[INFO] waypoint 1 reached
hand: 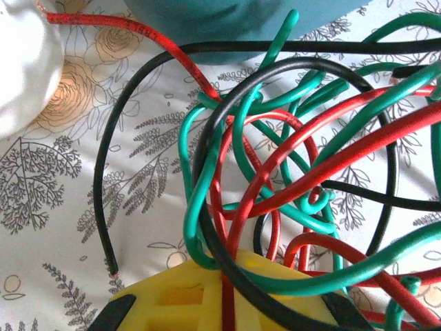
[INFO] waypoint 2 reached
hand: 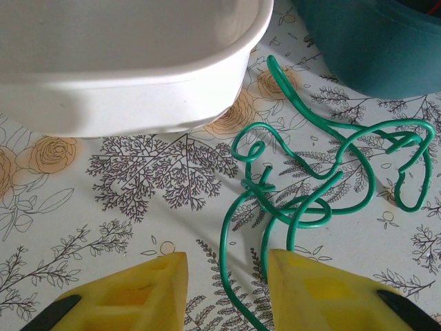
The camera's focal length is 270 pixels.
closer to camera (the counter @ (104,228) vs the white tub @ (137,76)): white tub
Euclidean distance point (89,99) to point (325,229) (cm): 13.0
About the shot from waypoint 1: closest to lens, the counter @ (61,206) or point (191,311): point (191,311)
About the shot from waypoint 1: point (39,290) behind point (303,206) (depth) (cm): 2.9
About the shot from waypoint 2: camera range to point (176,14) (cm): 20.1
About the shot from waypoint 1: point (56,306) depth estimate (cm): 10.9
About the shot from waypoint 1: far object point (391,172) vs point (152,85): point (152,85)
